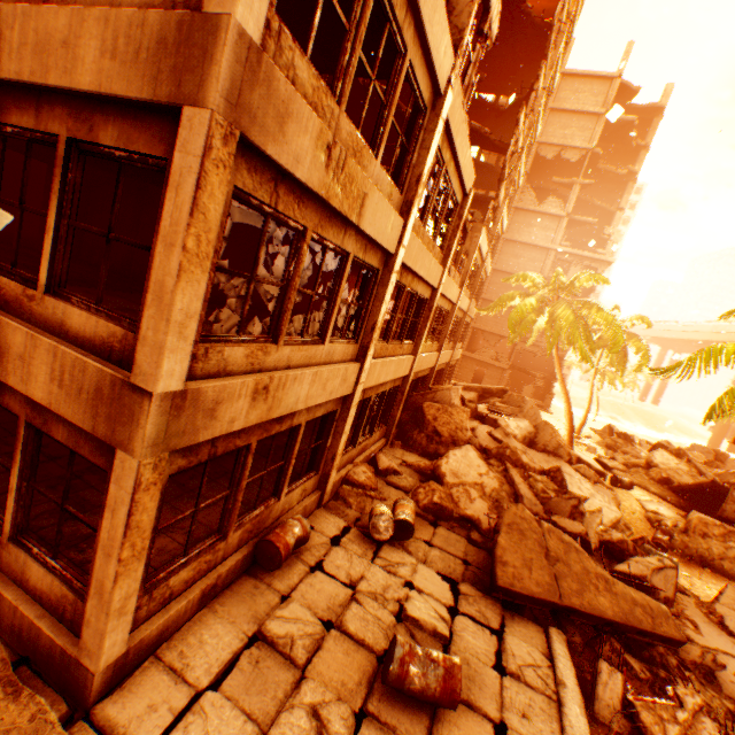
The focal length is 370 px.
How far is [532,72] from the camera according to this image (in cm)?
2281

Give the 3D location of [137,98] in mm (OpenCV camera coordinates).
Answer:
(-1927, -2254, 3076)

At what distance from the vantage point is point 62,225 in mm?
3777

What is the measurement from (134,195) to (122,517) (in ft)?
33.9

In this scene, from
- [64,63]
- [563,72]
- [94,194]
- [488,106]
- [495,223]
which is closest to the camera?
[64,63]

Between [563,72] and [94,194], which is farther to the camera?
[563,72]

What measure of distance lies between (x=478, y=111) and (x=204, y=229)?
26.6 meters

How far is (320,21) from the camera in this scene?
6.32 m

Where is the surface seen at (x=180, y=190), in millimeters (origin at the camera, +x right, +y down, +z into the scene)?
(-1515, -1440, 2982)

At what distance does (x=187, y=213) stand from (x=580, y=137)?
1712 inches

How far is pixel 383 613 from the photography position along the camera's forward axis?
591cm

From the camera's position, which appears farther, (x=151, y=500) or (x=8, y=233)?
(x=8, y=233)

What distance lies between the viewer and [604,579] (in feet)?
24.8

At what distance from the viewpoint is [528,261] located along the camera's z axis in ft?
121

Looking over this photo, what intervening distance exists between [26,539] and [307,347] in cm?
413

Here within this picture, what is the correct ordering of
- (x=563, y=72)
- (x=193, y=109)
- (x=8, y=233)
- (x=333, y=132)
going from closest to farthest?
(x=193, y=109) < (x=333, y=132) < (x=8, y=233) < (x=563, y=72)

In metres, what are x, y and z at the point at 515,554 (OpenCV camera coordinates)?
(2.99, 3.79, 7.46)

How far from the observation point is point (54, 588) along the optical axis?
4.11 m

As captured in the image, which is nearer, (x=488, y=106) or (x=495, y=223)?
(x=495, y=223)

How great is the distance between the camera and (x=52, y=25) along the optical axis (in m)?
3.38

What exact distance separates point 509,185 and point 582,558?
19.1 m

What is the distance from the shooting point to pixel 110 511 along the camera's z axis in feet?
11.5

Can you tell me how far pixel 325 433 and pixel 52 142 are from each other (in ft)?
19.8
